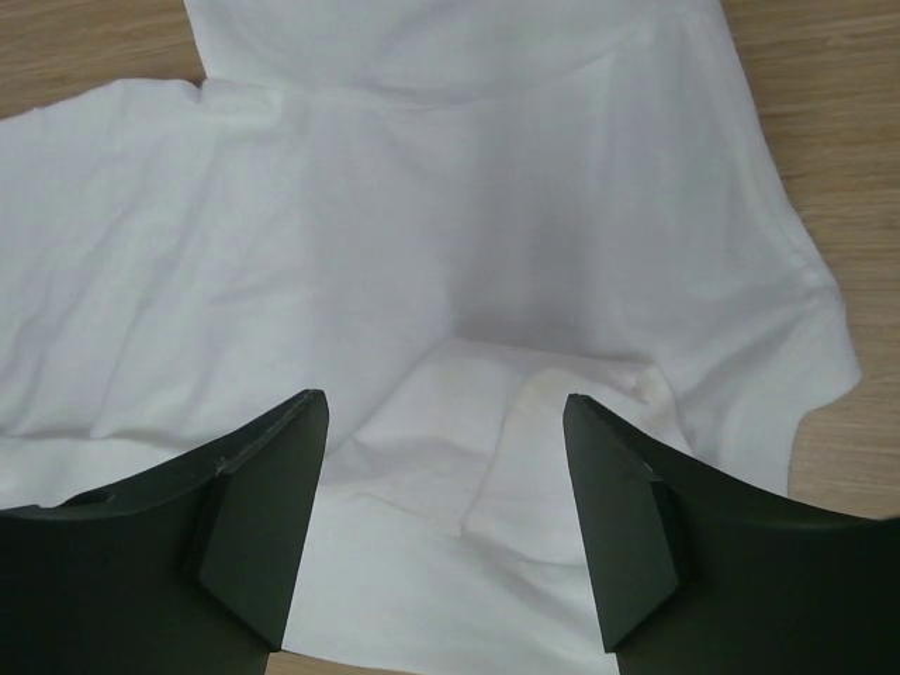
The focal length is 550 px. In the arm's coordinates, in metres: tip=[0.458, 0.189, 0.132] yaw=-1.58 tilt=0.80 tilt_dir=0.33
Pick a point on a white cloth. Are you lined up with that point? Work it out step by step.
White cloth: pixel (464, 253)
Going straight down, the gripper lands at: (524, 347)
Error right in the picture ≈ -0.029 m
Error up in the picture ≈ 0.042 m
Picture right, in the arm's axes = (cos(yaw), sin(yaw)) = (cos(-1.58), sin(-1.58)) = (-0.009, -1.000)
Picture up, in the arm's axes = (-sin(yaw), cos(yaw)) = (1.000, -0.009)
Move = error right · picture right + error up · picture up = -0.029 · (-0.009, -1.000) + 0.042 · (1.000, -0.009) = (0.042, 0.029) m
Target = tip + move = (0.458, 0.189) + (0.042, 0.029) = (0.500, 0.218) m
Distance to move = √(0.042² + 0.029²) = 0.051 m
Lined up (within 0.02 m)? 0.051 ≥ 0.02, so no
